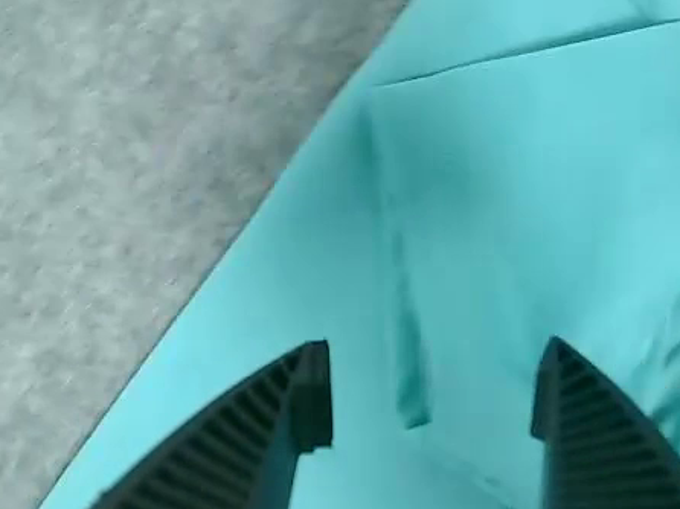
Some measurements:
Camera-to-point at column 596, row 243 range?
Around 19.6 centimetres.

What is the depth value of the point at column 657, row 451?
It's roughly 9.3 centimetres from the lens.

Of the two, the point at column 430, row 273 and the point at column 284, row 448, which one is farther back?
I think the point at column 430, row 273.

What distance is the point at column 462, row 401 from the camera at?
The depth is 20.1 centimetres.

